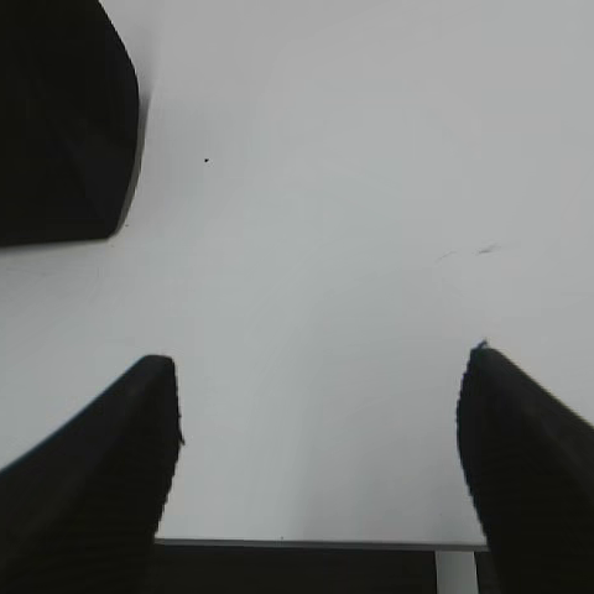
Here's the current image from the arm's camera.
Work out where to send the fingers, relative to themselves, to reach the bag at (26, 123). Give it in centimetres. Round it. Answer in JSON. Positive means right and down and forward.
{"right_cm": -16, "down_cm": -1, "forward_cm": 25}

